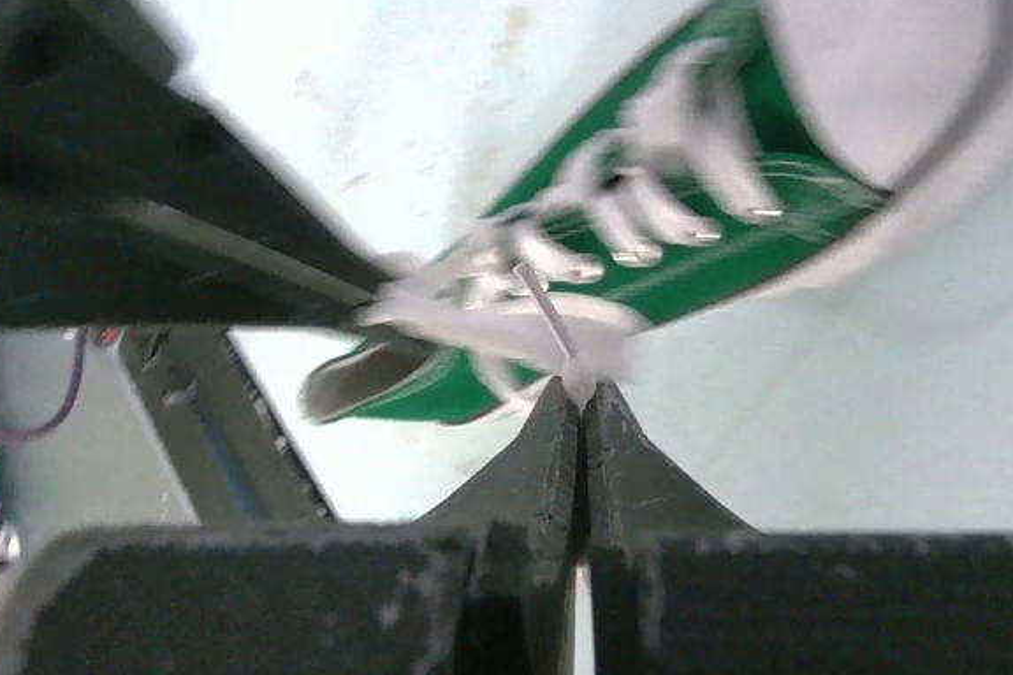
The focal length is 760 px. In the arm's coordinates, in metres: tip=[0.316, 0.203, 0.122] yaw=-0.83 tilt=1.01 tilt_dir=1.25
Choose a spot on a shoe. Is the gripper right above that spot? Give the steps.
Shoe: at (809, 123)
Going straight down, the gripper lands at: (808, 338)
Error right in the image ≈ 0.019 m
Error up in the image ≈ 0.059 m
Image right, in the arm's axes = (cos(yaw), sin(yaw)) = (cos(-0.83), sin(-0.83)) = (0.675, -0.738)
Image up, in the arm's axes = (-sin(yaw), cos(yaw)) = (0.738, 0.675)
Move = error right · image right + error up · image up = 0.019 · (0.675, -0.738) + 0.059 · (0.738, 0.675) = (0.056, 0.026) m
Goal = tip + move = (0.316, 0.203) + (0.056, 0.026) = (0.372, 0.229) m
Distance to move = √(0.056² + 0.026²) = 0.062 m
Lined up (within 0.02 m)? 0.062 ≥ 0.02, so no
